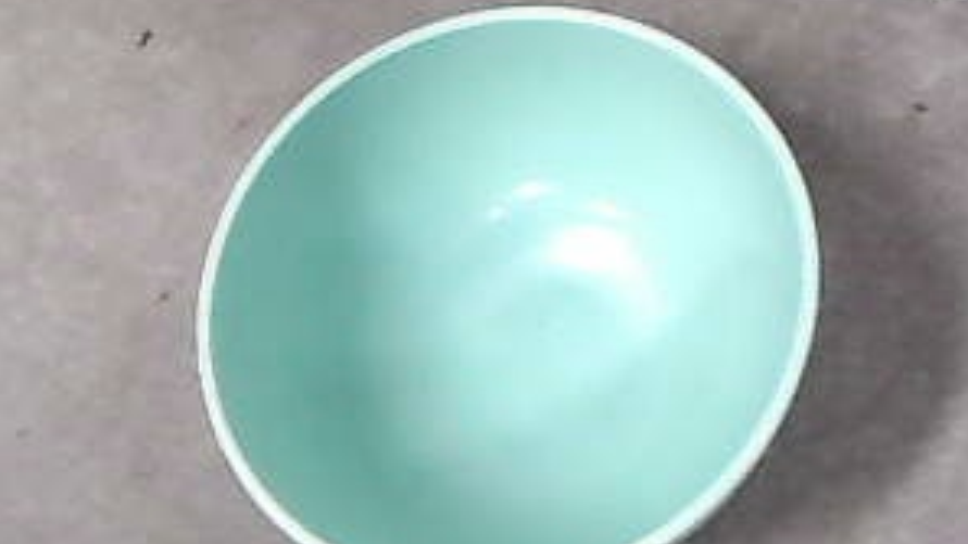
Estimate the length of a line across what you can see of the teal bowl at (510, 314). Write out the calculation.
Real size ~ 11.5 cm
Edges: (200, 304), (816, 304)
Size in the image = 816 - 200 = 616 px
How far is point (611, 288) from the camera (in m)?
0.33
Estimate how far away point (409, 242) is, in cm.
33.0
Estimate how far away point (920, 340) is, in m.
0.30
